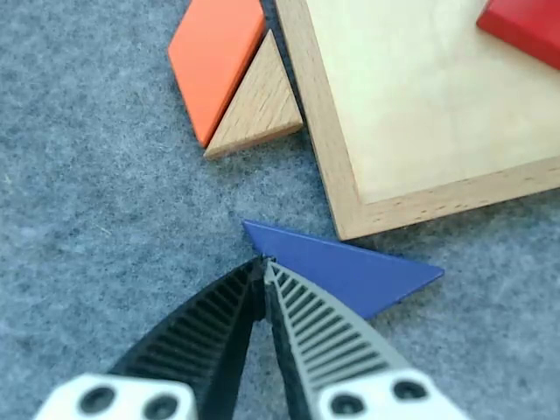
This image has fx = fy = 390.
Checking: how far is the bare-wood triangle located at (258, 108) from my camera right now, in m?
0.127 meters

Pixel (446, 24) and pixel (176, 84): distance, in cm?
9.4 centimeters

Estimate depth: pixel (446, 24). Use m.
0.133 meters

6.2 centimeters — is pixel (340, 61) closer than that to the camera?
no

